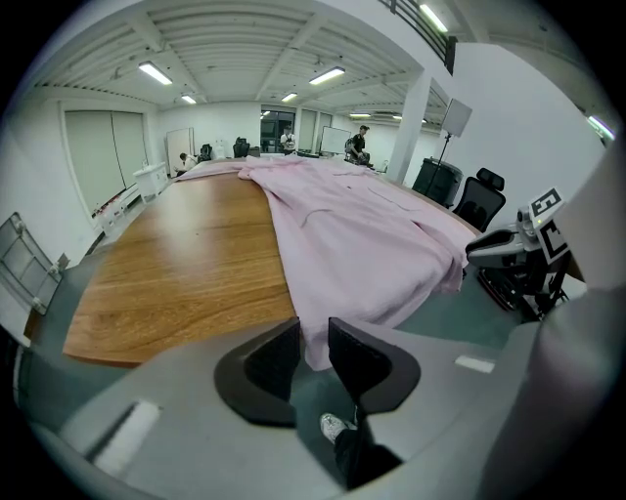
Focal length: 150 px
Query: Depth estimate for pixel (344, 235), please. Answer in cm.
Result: 19.8 centimeters
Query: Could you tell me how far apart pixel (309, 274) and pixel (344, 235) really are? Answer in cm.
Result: 8.5 centimeters
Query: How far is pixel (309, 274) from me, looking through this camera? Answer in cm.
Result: 14.2 centimeters
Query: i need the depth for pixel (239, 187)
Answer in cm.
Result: 33.6 centimeters
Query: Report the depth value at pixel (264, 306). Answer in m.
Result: 0.118 meters
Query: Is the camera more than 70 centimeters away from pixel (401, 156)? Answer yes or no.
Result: yes
